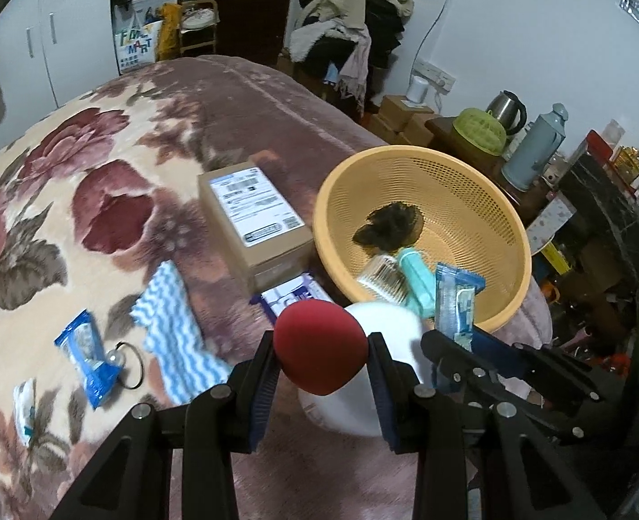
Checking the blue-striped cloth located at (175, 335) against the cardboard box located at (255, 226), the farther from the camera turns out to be the cardboard box.
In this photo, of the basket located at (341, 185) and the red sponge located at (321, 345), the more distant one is the basket.
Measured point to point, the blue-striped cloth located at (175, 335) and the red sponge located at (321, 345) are 22.6 centimeters apart.
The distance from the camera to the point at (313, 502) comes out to 20.3 centimeters.
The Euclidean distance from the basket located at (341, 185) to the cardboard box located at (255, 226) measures 11.9 centimeters.
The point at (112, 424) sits 21.9 centimeters from the camera.
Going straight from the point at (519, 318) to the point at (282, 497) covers 41.1 centimeters.
